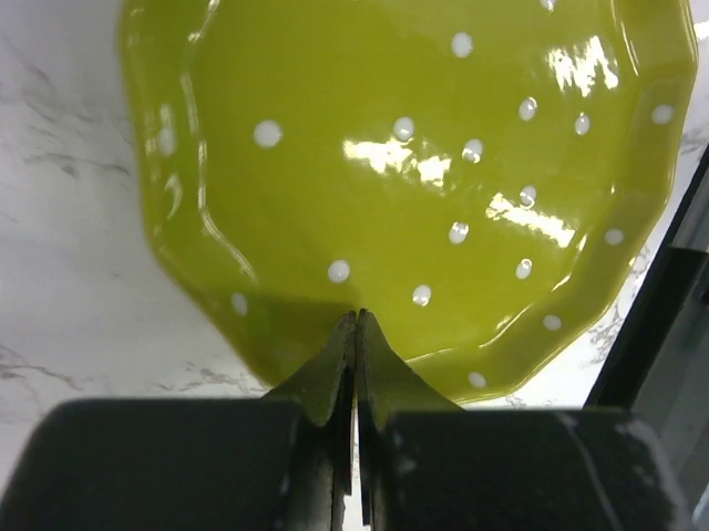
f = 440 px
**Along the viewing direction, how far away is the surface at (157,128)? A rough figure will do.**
0.12 meters

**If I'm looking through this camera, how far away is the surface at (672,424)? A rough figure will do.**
0.26 meters

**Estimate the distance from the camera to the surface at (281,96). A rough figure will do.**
0.13 meters

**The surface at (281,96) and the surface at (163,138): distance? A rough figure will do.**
0.04 meters

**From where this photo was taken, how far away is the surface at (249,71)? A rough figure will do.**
0.12 meters

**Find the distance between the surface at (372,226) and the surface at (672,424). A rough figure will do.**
0.25 meters

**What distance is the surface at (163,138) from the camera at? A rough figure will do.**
0.12 meters

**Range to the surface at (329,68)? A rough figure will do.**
0.13 meters

